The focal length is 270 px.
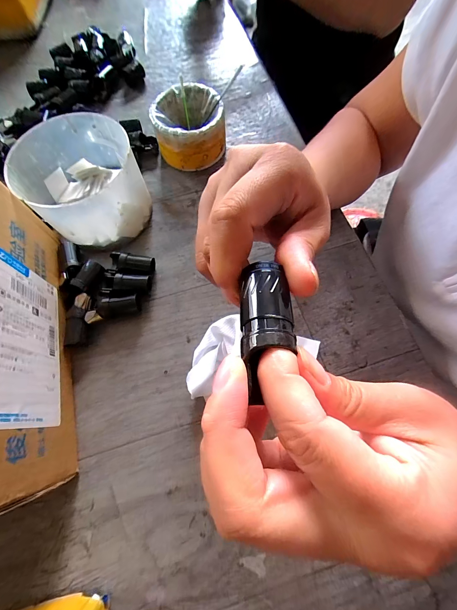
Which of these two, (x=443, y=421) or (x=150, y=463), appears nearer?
(x=443, y=421)

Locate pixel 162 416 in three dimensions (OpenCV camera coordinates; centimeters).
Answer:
(-6.0, 10.1, 24.0)

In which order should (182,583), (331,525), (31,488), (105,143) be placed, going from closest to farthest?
(331,525) < (31,488) < (182,583) < (105,143)

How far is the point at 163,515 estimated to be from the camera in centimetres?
21.5

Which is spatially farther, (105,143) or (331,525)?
(105,143)

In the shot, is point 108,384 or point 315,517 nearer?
point 315,517

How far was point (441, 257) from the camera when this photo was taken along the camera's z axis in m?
0.224

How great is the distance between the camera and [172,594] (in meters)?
0.197

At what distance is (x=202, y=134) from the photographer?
297mm

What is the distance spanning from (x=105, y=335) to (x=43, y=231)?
12.4 centimetres

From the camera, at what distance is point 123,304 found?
0.262 m

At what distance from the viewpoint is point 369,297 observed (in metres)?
0.275

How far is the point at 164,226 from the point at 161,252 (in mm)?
36

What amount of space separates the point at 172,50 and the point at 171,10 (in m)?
0.109

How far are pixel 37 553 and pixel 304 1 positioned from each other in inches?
28.79

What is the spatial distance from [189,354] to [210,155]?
24.3 cm

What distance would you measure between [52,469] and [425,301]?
1.147ft

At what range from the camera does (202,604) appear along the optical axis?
0.195 meters

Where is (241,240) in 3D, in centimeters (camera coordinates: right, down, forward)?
(0.6, -2.8, 11.7)

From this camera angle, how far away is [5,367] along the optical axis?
179 millimetres

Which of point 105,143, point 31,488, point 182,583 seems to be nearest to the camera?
point 31,488

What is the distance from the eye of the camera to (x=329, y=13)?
0.416 m

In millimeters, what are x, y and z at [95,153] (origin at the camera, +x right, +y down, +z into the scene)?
(-154, -175, 306)
